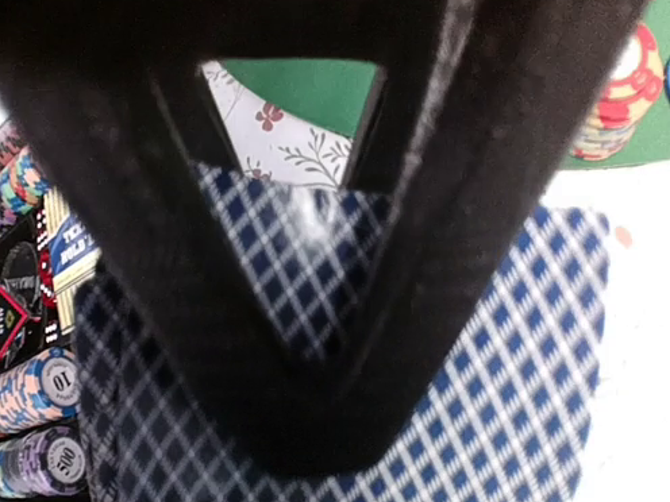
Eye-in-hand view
[request] How far is the spot at (18,317) located from the spot at (354,174)? Answer in inches. Just the number.
[reply] 10.9
[request] Find the distance between the spot at (253,105) and the camera. Answer in inches. Just the number.
[reply] 9.2
[request] The spot at (624,288) — depth? Answer in inches. Just the number.
[reply] 5.9
[request] Of the two, the spot at (52,346) and the spot at (192,312), which one is farther back?
[reply] spot at (52,346)
[request] How far into the scene is the spot at (659,130), counting from the camera? Answer in inches. Just the number.
[reply] 5.9
[request] Let me know the depth of the spot at (18,317). Answer in inches. Just the number.
[reply] 9.9
